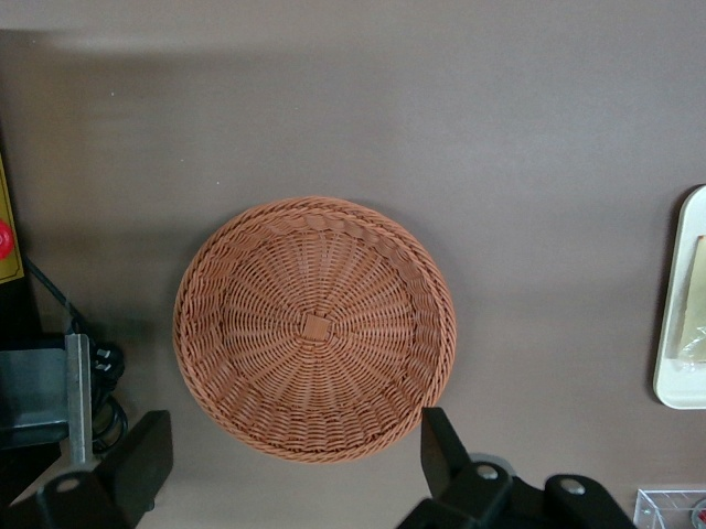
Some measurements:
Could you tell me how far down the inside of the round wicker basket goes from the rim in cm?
4.4
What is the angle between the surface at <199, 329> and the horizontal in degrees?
62
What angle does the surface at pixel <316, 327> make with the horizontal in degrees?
5
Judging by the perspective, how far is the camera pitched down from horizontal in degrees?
78
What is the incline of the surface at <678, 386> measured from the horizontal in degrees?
1
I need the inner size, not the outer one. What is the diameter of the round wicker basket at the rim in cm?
27.3
